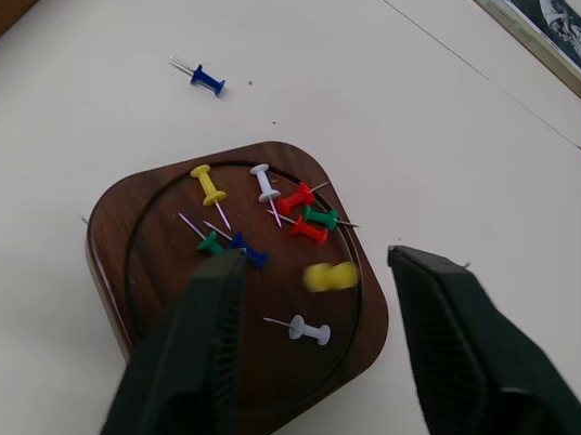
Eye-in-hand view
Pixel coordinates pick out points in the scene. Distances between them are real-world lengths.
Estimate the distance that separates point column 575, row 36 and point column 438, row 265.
34.2 centimetres

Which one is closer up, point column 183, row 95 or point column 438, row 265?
Point column 438, row 265

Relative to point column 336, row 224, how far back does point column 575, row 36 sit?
17.2 centimetres

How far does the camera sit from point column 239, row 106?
17.4 centimetres

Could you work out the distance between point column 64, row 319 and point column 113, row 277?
2.1 centimetres

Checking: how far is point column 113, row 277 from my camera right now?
11.6 centimetres

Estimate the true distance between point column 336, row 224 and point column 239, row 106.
6.4 centimetres

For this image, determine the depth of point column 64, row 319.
12.0 centimetres

